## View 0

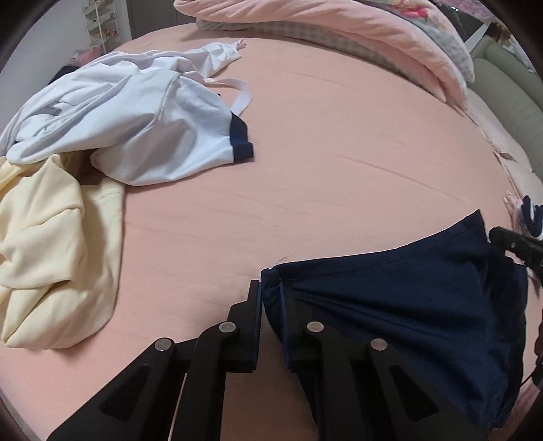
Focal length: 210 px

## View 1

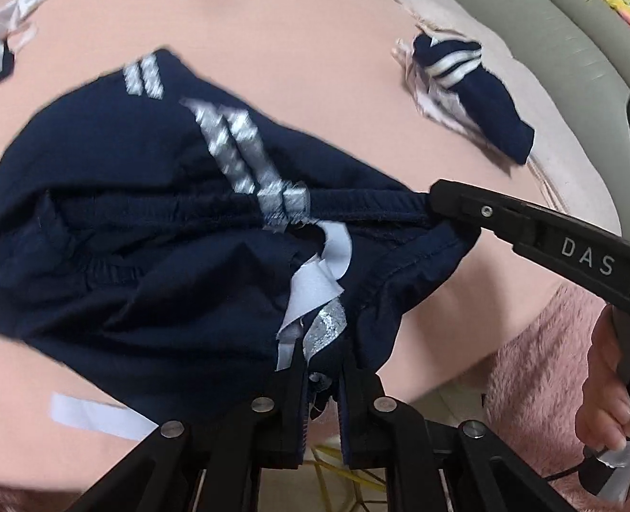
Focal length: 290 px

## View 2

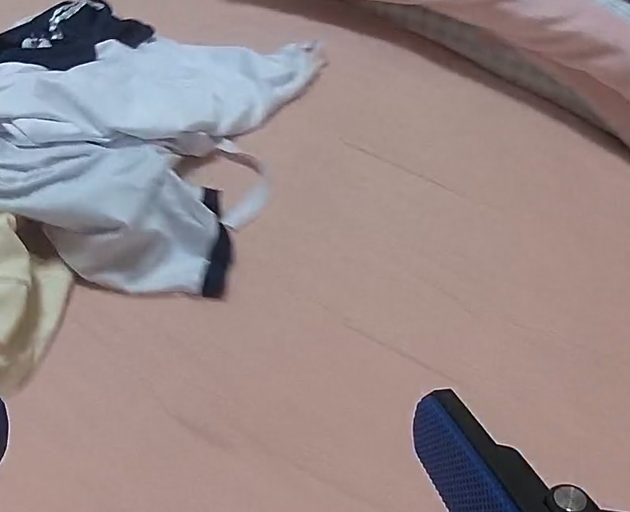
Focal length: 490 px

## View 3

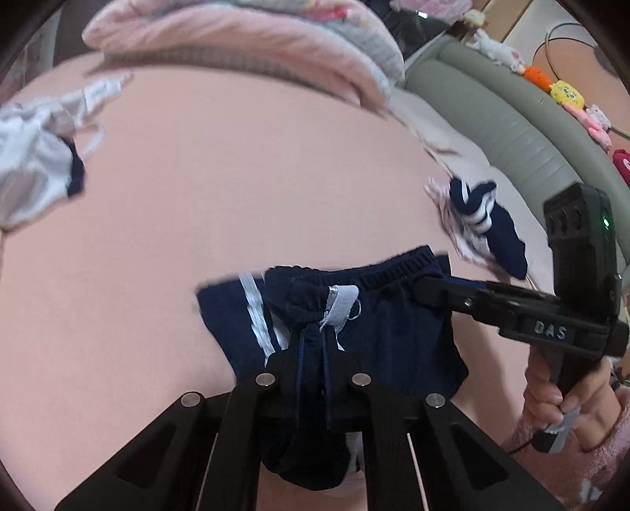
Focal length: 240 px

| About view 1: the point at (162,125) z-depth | 128 mm |
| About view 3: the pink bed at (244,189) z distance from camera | 222 mm |
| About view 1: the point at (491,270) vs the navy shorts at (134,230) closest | the navy shorts at (134,230) |
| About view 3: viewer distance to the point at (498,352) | 245 mm |
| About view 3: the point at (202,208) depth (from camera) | 191 mm |
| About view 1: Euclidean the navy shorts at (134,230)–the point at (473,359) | 257 mm |
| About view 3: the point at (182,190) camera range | 192 mm |
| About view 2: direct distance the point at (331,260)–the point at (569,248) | 257 mm |
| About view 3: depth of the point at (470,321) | 250 mm |
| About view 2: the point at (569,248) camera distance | 458 mm |
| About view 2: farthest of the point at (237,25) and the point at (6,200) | the point at (237,25) |
